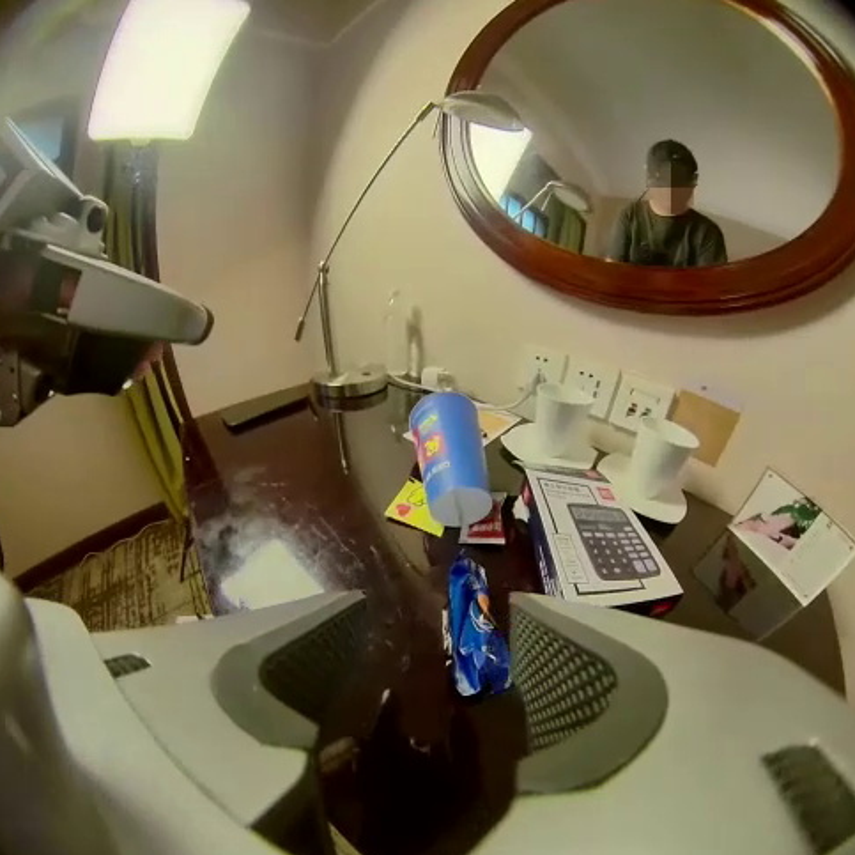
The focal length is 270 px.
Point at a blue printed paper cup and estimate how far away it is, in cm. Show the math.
Pixel: (443, 423)
Edge pixels: (420, 466), (484, 451)
Apparent size = sqrt((484 - 420)**2 + (466 - 451)**2) = 66 px
Actual size ~ 6.9 cm
Distance = focal length * actual size / apparent size = 270 * 6.9 / 66 = 28.2 cm
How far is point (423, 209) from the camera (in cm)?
49.5
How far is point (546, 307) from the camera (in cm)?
42.2
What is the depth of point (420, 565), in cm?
23.5
